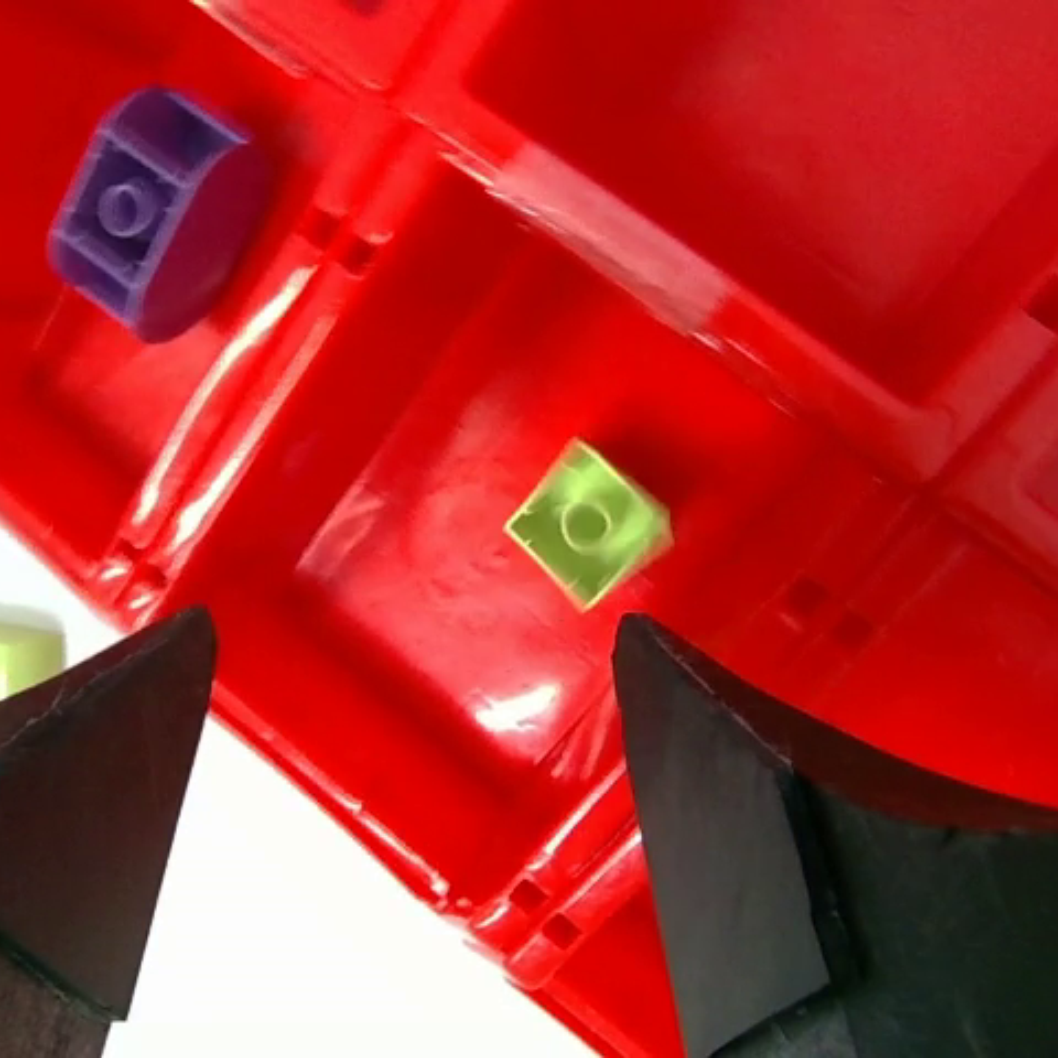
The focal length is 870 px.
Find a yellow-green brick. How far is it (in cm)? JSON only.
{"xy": [591, 527], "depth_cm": 21.9}
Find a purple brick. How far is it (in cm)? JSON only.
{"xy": [166, 203], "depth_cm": 22.1}
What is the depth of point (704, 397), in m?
0.23
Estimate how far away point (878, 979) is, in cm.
6.3
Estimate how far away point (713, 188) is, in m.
0.22
